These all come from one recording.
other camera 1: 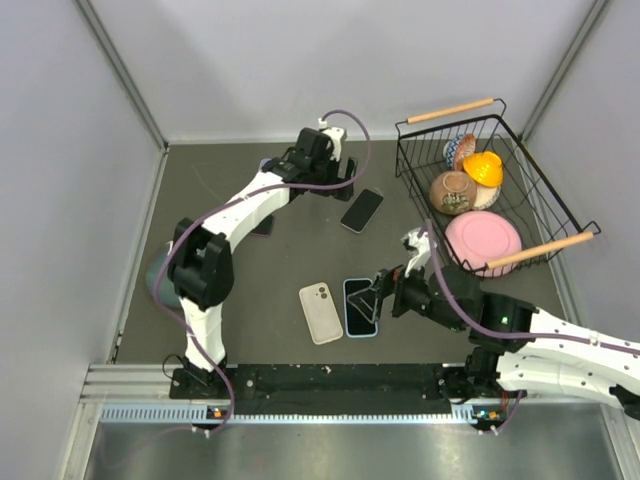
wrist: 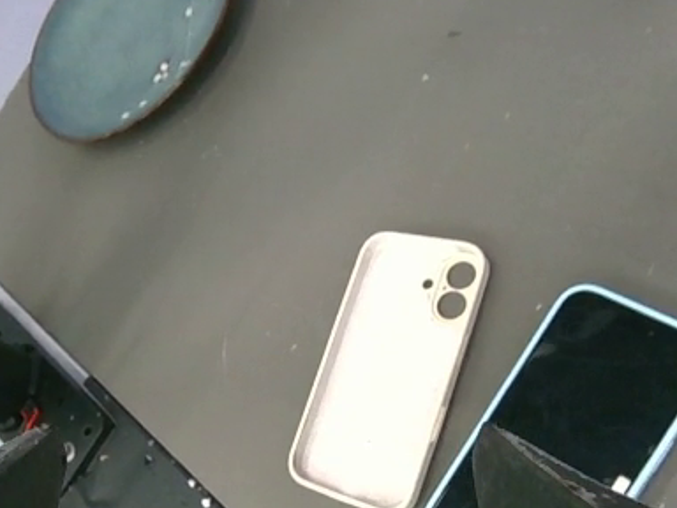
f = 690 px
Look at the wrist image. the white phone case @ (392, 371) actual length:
6.1 in
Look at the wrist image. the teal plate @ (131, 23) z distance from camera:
22.8 in
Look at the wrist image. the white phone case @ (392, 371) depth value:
15.0 in
